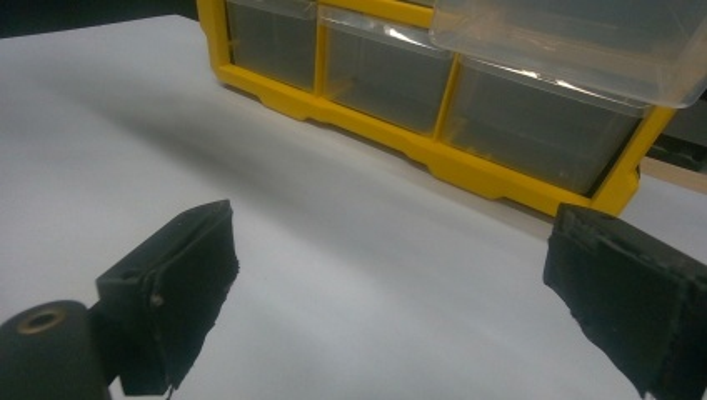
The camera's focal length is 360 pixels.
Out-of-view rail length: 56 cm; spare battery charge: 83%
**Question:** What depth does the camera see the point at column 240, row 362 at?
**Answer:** 16.7 centimetres

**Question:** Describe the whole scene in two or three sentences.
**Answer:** A yellow-framed storage unit with translucent drawers stands on a white surface, and one of its upper drawers or a similar clear bin juts out at the top right. Two dark, worn-looking gripper fingers come in from the lower left and lower right, with nothing held between them. The background at the edges is dark.

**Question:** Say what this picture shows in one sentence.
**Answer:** Two dark gripper fingers reach over a white surface toward a yellow-framed unit with clear drawers.

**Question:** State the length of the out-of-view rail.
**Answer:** The out-of-view rail is 56 cm long.

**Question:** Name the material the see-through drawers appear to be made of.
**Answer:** Clear plastic

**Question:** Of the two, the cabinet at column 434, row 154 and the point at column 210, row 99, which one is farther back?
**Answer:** the point at column 210, row 99

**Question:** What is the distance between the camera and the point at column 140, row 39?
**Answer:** 49.4 centimetres

